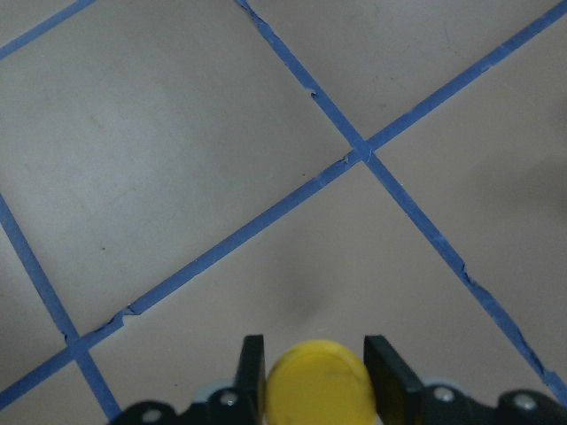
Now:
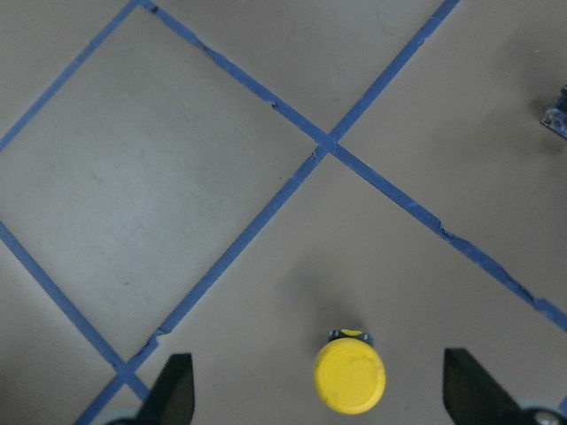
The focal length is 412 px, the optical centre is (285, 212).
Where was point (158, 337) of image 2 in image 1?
[124, 317]
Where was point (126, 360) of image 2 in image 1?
[81, 334]
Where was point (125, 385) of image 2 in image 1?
[73, 362]
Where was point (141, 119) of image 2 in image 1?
[162, 71]
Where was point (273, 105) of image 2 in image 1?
[312, 94]
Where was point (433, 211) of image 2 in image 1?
[459, 251]
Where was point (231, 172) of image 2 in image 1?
[250, 154]
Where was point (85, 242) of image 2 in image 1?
[66, 190]
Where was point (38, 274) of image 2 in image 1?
[3, 213]
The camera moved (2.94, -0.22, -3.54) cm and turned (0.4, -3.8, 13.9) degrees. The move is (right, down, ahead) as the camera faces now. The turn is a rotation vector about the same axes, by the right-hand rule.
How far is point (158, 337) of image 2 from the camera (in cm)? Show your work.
In image 1: (124, 317)
Lens distortion: small
Corrected for the turn = (124, 317) rotated by (-0.4, 3.8, -13.9) degrees = (184, 350)
Parallax in x = 184 − 158 = 26 px
Pixels from centre = 184 − 285 = -101 px
Depth = (focal length × move right − pixels from centre × move ahead) / parallax = (412 × 2.94 − (-101) × (-3.54)) / 26 = (1211.28 − 357.54) / 26 = 853.74 / 26 = 32.8 cm
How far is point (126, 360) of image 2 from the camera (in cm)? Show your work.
In image 1: (81, 334)
Lens distortion: small
Corrected for the turn = (81, 334) rotated by (-0.4, 3.8, -13.9) degrees = (148, 375)
Parallax in x = 148 − 126 = 22 px
Pixels from centre = 148 − 285 = -137 px
Depth = (focal length × move right − pixels from centre × move ahead) / parallax = (412 × 2.94 − (-137) × (-3.54)) / 22 = (1211.28 − 484.98) / 22 = 726.3 / 22 = 33.0 cm
